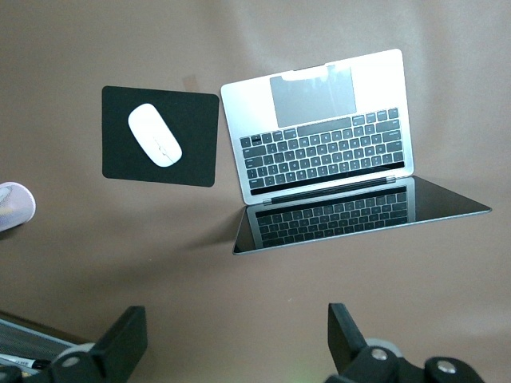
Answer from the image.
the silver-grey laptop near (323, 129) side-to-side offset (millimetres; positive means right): 122
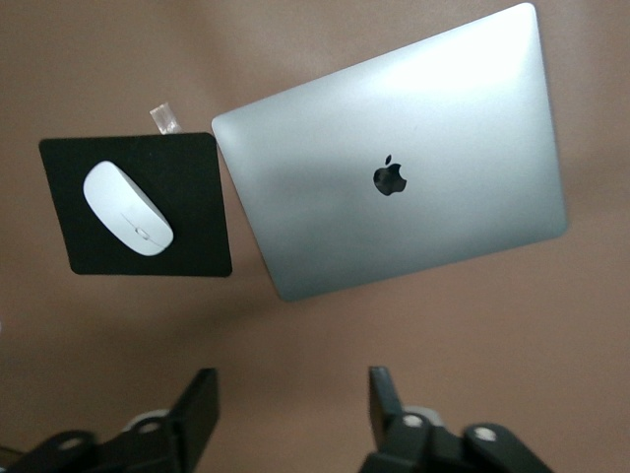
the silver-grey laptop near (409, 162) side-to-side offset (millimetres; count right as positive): 98
